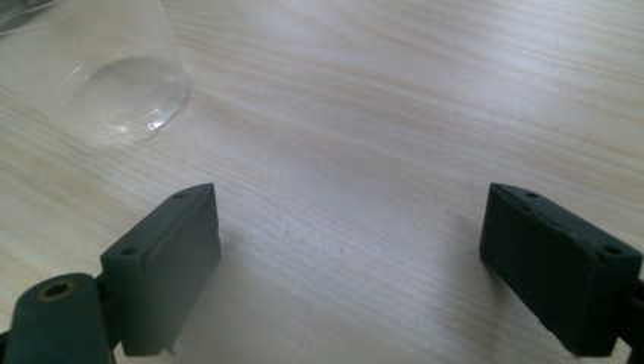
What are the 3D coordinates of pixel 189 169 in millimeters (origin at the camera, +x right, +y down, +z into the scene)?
(-47, -4, 116)

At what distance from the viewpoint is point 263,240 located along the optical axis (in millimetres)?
104

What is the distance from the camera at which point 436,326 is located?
9.1cm

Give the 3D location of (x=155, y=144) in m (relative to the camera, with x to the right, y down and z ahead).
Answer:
(-0.061, -0.014, 0.121)

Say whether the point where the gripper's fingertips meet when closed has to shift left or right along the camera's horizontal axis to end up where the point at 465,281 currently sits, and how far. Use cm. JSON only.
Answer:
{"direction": "right", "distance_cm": 3.4}

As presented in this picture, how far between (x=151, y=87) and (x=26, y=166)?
2.01 inches

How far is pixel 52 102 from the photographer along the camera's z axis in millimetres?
122

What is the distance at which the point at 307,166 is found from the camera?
117 millimetres

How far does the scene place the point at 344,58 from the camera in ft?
0.468

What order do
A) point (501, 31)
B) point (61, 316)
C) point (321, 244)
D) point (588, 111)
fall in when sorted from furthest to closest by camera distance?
point (501, 31), point (588, 111), point (321, 244), point (61, 316)

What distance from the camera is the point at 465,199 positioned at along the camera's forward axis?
0.110 m

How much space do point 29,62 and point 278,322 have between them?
0.139 meters

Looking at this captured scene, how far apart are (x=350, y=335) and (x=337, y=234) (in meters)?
0.029

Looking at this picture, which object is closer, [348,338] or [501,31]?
[348,338]

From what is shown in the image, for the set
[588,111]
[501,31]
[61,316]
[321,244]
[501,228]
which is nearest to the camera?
[61,316]

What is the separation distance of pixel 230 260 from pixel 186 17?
12.3cm

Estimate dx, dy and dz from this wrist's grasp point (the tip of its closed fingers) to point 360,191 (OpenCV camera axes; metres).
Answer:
(0.004, -0.003, -0.001)

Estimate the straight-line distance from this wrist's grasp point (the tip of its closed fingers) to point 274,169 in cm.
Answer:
2.8

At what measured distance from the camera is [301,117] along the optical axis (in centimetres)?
12.7

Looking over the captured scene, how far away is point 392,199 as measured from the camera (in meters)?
0.110

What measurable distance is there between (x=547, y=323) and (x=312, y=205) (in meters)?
0.068

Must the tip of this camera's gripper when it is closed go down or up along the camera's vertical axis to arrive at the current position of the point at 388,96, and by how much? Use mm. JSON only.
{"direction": "up", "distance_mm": 41}

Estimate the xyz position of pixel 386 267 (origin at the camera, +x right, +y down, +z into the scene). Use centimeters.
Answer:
(2.0, 2.6, 9.9)

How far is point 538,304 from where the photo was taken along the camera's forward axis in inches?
2.73

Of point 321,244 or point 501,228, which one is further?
point 321,244

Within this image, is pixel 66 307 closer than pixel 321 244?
Yes
